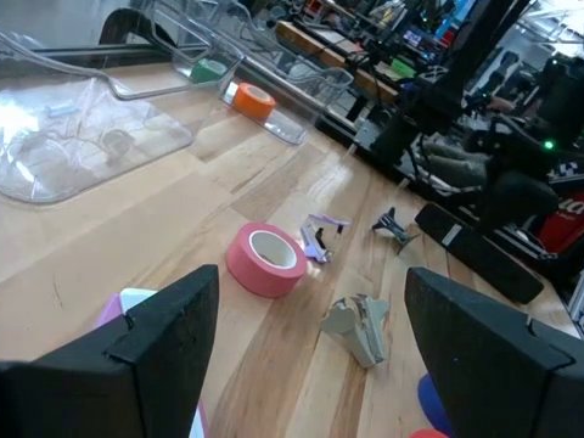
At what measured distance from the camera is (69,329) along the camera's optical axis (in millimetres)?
212

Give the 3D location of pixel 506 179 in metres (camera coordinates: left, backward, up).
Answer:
(-0.239, -0.445, 0.044)

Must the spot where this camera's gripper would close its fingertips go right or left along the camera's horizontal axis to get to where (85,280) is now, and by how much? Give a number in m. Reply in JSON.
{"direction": "left", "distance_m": 0.135}

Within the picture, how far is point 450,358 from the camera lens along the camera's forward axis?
0.086 meters

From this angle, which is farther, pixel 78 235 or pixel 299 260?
pixel 299 260

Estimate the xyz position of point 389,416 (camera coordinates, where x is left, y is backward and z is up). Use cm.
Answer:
(-6.9, -27.7, -14.0)

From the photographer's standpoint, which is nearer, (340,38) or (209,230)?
(209,230)

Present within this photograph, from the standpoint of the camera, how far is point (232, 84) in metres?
0.660

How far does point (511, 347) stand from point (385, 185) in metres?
0.609

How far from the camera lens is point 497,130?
1.548 feet

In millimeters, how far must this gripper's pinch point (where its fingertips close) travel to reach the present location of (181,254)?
211

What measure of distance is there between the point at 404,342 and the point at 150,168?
0.926ft

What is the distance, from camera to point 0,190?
26.0 centimetres

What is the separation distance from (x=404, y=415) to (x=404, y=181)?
48.5cm

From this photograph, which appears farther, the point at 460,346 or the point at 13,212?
the point at 13,212

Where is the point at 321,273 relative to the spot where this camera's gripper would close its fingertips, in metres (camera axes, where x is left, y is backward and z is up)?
(-0.021, -0.263, -0.031)

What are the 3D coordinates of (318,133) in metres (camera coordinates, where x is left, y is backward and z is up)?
(-0.045, -0.699, 0.151)

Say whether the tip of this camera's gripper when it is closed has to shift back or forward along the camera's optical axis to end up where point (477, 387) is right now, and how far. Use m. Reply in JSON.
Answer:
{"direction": "back", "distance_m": 0.033}

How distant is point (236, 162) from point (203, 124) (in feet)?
0.237

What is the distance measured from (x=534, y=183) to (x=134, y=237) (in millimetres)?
408

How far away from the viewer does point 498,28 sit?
57.3 centimetres

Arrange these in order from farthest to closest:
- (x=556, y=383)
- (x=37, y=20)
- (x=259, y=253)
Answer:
(x=37, y=20) > (x=259, y=253) > (x=556, y=383)

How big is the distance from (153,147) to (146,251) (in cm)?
15.1

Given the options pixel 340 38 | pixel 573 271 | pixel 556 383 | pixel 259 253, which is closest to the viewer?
pixel 556 383

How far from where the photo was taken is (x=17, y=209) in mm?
255

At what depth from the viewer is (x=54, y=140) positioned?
1.065ft

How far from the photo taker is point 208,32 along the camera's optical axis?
51.0cm
